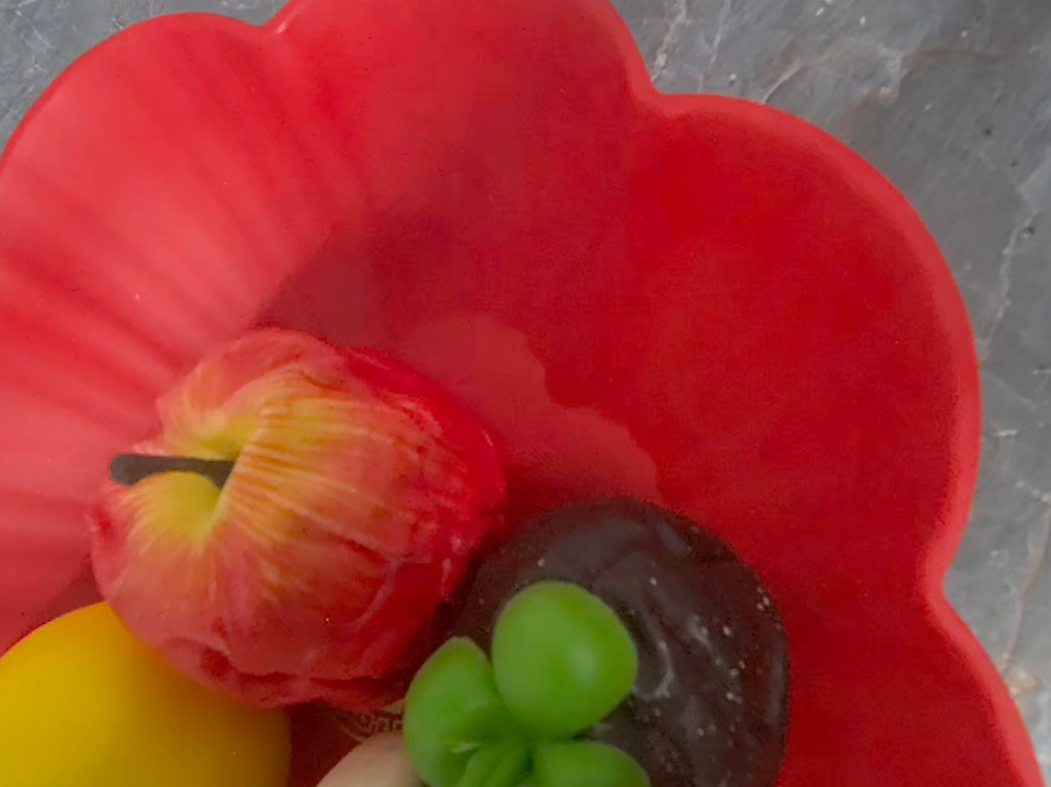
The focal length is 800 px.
- For the red apple to reach the red fruit bowl @ (418, 171), which depth direction relative to the camera is needed: farther or closer?
A: farther
B: closer
- A
- Would the gripper, opening to 3.5 cm, be wide enough for the red apple?
A: Yes
B: No
- B
- Does the red fruit bowl @ (418, 171) need to move down or up in the image so that it reaches the red apple?
A: up
B: down
- B
